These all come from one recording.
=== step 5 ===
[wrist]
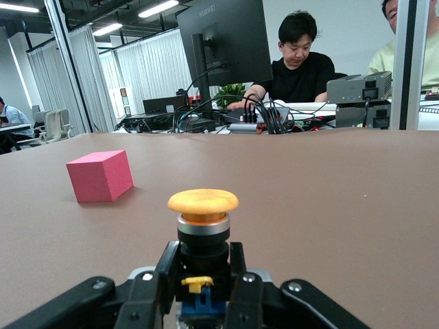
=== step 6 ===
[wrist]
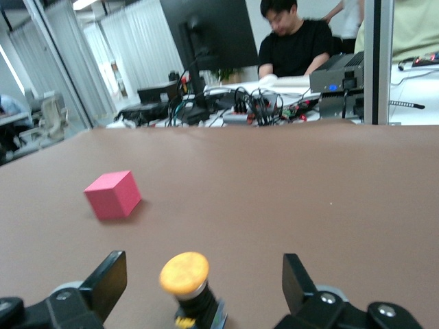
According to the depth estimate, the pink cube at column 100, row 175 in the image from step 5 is 35.8 cm from the camera.
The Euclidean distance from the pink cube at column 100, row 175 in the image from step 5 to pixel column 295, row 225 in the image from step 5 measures 26.1 cm.
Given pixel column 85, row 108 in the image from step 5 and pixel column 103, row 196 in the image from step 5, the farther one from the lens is pixel column 85, row 108 in the image from step 5.
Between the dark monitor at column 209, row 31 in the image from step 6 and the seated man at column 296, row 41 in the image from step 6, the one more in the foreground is the dark monitor.
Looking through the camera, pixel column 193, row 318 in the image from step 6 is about 21.1 cm away.
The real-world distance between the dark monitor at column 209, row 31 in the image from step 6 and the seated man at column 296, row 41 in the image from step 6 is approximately 75.7 cm.
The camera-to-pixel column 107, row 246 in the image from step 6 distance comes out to 38.4 cm.
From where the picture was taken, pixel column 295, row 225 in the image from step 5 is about 25.3 cm away.
